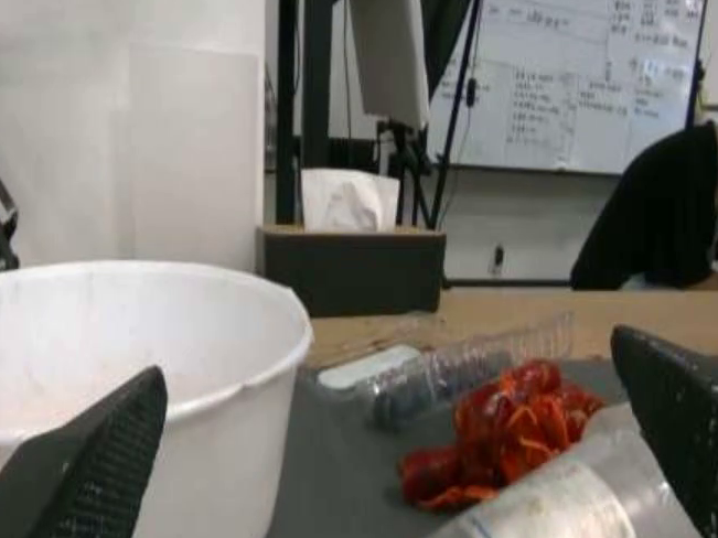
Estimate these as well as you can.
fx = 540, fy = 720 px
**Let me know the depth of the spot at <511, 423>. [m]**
0.312 meters.

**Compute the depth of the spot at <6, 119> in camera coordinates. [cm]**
61.7 centimeters.

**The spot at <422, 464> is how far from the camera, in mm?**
326 millimeters.

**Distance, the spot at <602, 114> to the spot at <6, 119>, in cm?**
268.2 centimeters.

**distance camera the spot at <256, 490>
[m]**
0.259 meters.

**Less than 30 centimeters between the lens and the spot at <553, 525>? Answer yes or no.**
Yes.

